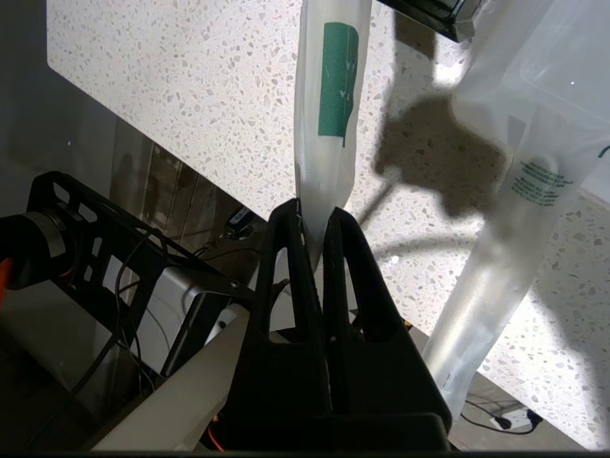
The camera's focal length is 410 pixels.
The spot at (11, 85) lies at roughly 37.1 inches from the camera.
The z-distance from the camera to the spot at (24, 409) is 53.3 inches.
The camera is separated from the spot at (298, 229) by 4.7 inches.
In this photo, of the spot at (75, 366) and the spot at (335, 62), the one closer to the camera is the spot at (335, 62).
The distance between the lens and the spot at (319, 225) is 5.0 inches.
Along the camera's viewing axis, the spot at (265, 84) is 10.5 inches out.
